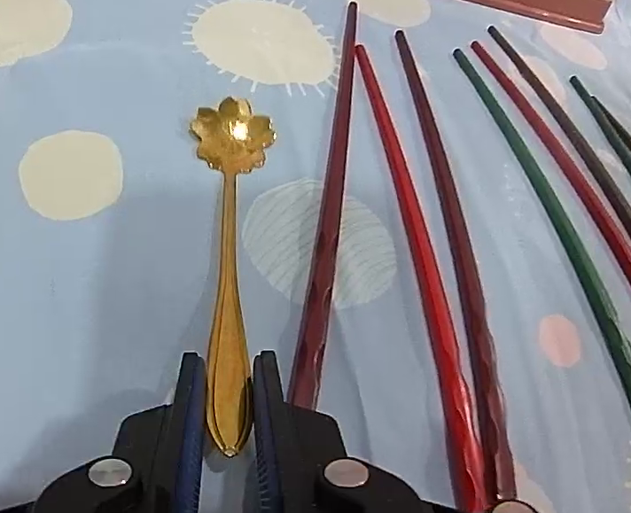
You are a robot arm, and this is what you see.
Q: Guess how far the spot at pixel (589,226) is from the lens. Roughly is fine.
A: That's 0.21m.
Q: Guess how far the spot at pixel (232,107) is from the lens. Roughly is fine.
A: That's 0.18m.
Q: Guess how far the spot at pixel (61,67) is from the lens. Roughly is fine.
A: That's 0.18m.
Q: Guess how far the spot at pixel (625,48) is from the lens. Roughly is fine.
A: That's 0.31m.
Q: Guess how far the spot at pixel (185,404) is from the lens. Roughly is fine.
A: That's 0.10m.
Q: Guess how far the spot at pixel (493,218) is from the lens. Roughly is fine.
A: That's 0.19m.
